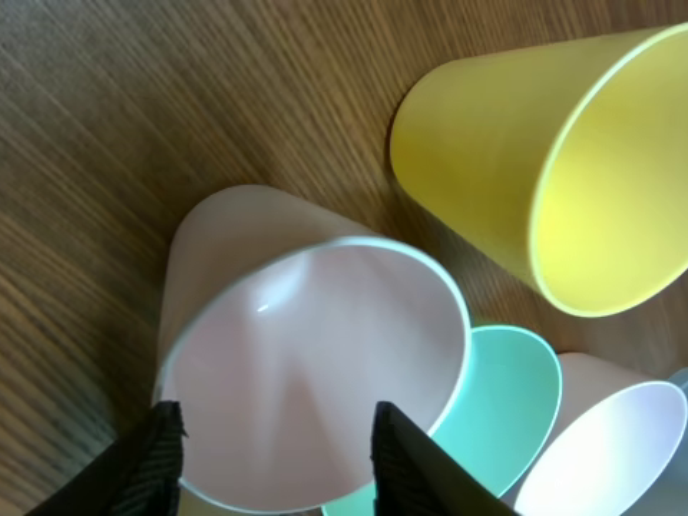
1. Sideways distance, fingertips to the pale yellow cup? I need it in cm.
The lateral offset of the pale yellow cup from the gripper fingertips is 11 cm to the right.
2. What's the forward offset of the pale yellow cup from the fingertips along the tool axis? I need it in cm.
The forward distance from the fingertips along the tool axis to the pale yellow cup is 8 cm.
